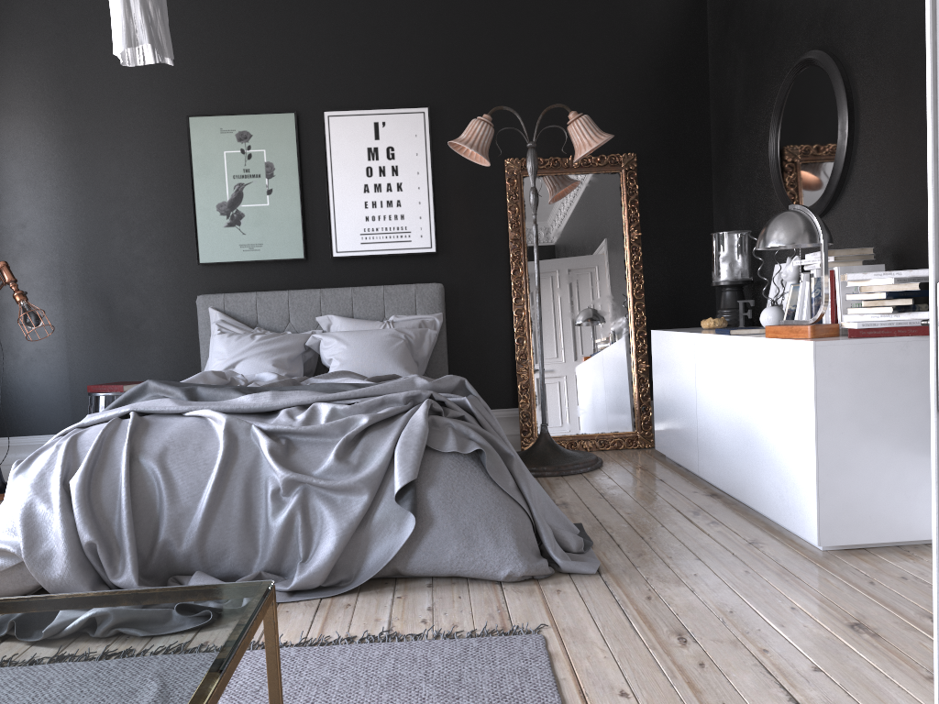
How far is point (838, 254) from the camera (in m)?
3.883
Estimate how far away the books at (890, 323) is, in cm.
341.9
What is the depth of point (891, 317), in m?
3.429
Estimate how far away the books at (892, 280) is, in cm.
343.2
